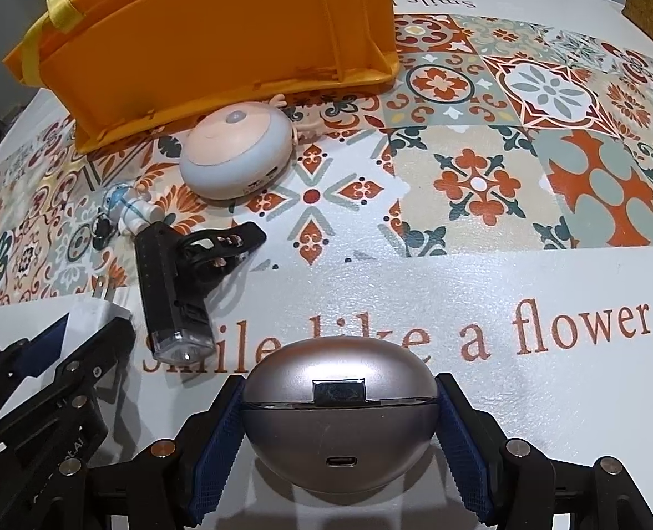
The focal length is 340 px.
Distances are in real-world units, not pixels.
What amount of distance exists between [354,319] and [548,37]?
366 millimetres

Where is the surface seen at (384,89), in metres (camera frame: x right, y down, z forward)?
(0.040, -0.126, 0.220)

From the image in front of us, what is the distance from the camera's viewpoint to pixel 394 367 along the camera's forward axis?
3.80 inches

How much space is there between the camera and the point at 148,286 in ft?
0.479

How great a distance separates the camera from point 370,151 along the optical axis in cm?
19.5

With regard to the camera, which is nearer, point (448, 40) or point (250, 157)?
point (250, 157)

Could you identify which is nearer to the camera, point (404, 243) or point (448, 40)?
point (404, 243)

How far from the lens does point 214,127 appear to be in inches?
7.12

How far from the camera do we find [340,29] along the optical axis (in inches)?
7.04

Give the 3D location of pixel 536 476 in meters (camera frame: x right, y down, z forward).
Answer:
(0.048, 0.047, 0.056)

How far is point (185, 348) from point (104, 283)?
104mm

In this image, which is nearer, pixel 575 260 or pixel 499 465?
pixel 499 465

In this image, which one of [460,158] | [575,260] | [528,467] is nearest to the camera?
[528,467]

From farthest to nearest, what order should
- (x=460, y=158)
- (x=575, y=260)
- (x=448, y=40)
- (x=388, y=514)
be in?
(x=448, y=40) → (x=460, y=158) → (x=575, y=260) → (x=388, y=514)

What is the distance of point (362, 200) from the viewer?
0.179 metres

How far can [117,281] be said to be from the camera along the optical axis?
18.8 cm

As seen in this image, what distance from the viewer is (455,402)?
0.091 metres

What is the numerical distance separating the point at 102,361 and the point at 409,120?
222 mm

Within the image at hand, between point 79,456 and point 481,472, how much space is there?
0.126m

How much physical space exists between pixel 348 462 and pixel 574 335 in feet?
0.397

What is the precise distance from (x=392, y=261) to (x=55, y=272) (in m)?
0.250

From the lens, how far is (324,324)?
0.503 feet

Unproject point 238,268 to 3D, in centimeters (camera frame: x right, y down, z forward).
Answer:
(-4.6, 0.1, 17.5)
